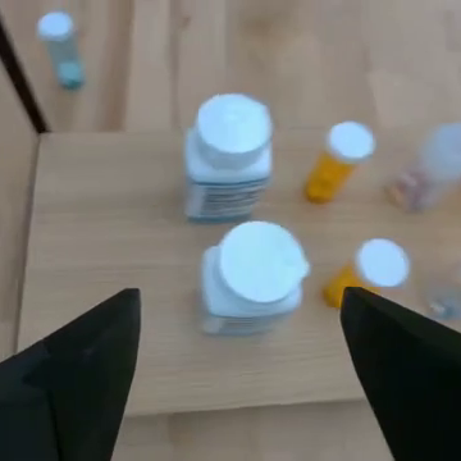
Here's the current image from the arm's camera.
Q: Cropping in from just one edge, from which edge, top or bottom, would the white-capped white plastic bottle @ (456, 149) survive longer than the small pale blue bottle @ (54, 27)?
A: top
Q: If a plan requires the small pale blue bottle @ (54, 27) to be right of the gripper in the camera view, is that requirement met?
A: no
Q: If this photo were rotated 180 degrees, would the white-capped white plastic bottle @ (456, 149) end up left of centre?
A: yes
Q: If the arm was aimed at the white-capped white plastic bottle @ (456, 149) but stopped at the white cap @ (263, 260), on which side of its target did it miss, right or left?
A: left
Q: To swap the small pale blue bottle @ (54, 27) and the white cap @ (263, 260), which way should someone at the camera slide the white cap @ (263, 260), left or right?
A: left
